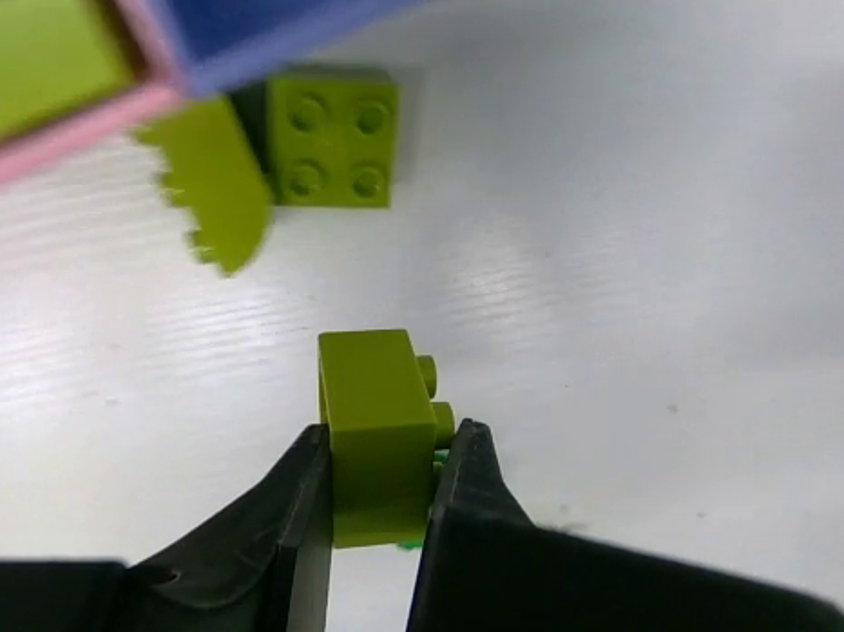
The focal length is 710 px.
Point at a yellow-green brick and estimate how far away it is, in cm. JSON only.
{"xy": [379, 433], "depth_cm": 12.2}
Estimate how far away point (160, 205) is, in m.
0.196
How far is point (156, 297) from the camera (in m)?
0.210
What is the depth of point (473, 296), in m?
0.226
